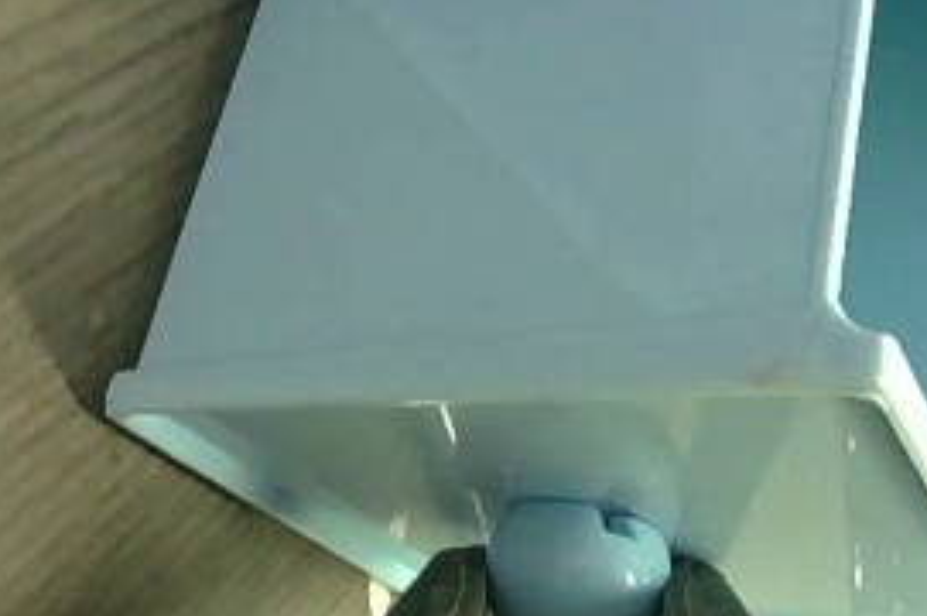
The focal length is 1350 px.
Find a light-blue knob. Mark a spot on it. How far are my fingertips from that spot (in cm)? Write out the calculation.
Where the fingertips would meet: at (562, 586), depth ≈ 14.9 cm
Light-blue knob: at (576, 573), depth ≈ 12.9 cm
Ahead = object depth − fingertip depth = 12.9 − 14.9 = -2.0 cm
Right of the fingertips ≈ 0.2 cm
Down from the fingertips ≈ -0.4 cm
Straight-line distance = √(ahead² + right² + down²) = √((-2.0)² + 0.2² + (-0.4)²) = 2.0 cm
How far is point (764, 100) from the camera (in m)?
0.103
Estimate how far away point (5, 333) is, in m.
0.121
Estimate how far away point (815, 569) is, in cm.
13.3
